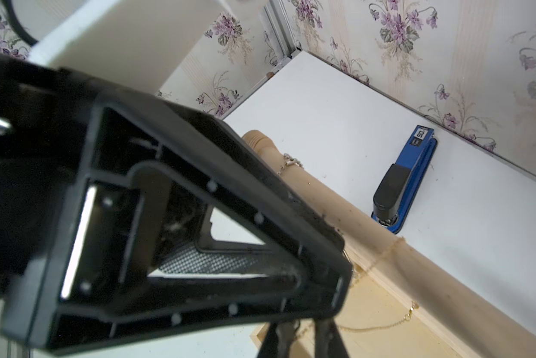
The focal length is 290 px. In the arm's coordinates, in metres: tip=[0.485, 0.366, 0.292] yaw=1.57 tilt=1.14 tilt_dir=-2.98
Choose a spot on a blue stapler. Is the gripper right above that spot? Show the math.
Blue stapler: pixel (397, 189)
Going straight down, the gripper lands at: (297, 322)
Error right in the picture: about 0.051 m
Error up in the picture: about 0.169 m
Picture right, in the arm's axes = (cos(yaw), sin(yaw)) = (cos(1.57), sin(1.57)) = (0.001, 1.000)
Picture up, in the arm's axes = (-sin(yaw), cos(yaw)) = (-1.000, 0.001)
Move = error right * picture right + error up * picture up = 0.051 * (0.001, 1.000) + 0.169 * (-1.000, 0.001) = (-0.169, 0.051) m
New position = tip + move = (0.485, 0.366) + (-0.169, 0.051) = (0.316, 0.417) m
Length of the move = sqrt((-0.169)^2 + 0.051^2) = 0.177 m
Lined up (within 0.02 m)? 0.177 >= 0.02, so no
